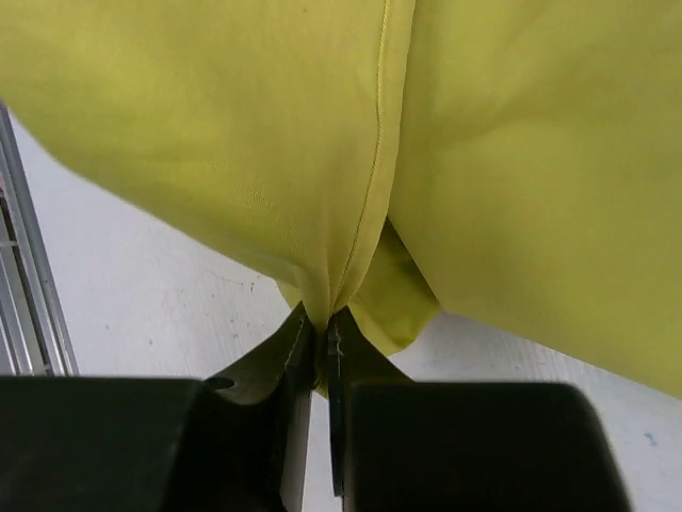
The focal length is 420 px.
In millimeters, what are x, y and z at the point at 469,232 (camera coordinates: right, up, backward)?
(62, 15, -203)

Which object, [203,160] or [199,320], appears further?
[199,320]

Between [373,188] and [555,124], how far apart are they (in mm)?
90

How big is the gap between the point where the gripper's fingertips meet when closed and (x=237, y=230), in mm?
50

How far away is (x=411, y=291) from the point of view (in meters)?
0.221

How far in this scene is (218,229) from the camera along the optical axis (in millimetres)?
174

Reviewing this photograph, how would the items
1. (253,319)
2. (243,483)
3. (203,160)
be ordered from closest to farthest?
(243,483)
(203,160)
(253,319)

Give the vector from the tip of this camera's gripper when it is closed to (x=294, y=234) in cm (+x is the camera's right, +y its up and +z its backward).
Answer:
(-1.2, 2.7, -1.2)

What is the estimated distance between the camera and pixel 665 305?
0.179 metres

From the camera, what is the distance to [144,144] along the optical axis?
174 mm

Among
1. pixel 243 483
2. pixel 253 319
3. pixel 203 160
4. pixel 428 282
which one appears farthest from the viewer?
pixel 253 319

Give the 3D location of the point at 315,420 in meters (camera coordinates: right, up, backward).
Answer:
(-0.015, -0.095, -0.249)

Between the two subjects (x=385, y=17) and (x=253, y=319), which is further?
(x=253, y=319)

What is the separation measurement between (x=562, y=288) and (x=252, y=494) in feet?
0.574

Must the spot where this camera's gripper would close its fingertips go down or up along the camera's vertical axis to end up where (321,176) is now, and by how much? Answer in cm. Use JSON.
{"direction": "up", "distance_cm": 5.2}

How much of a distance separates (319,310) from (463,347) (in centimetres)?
11.9

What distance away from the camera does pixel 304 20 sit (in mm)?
176

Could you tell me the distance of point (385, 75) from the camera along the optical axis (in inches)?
7.19

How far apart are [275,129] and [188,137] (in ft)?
0.118

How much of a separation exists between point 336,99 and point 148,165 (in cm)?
8.5

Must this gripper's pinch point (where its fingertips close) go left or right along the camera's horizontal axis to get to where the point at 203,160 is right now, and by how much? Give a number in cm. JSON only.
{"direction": "left", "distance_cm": 5.1}

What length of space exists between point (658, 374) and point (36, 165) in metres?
0.406

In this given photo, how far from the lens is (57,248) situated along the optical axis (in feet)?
0.994

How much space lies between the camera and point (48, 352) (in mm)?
312

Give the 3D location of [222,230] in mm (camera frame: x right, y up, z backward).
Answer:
(-49, 13, -173)

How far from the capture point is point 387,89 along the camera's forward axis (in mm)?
184
